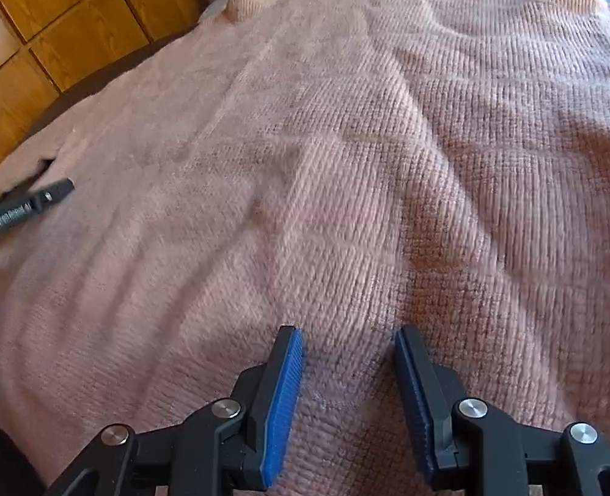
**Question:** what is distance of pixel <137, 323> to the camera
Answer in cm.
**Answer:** 15.7 centimetres.

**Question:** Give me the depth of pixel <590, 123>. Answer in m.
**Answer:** 0.121 metres.

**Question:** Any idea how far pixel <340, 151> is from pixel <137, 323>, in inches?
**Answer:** 4.8 inches.

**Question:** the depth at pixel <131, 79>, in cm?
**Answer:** 41.4 centimetres.

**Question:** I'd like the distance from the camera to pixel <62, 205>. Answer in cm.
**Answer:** 27.7 centimetres.

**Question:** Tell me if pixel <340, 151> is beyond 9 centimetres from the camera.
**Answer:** Yes.

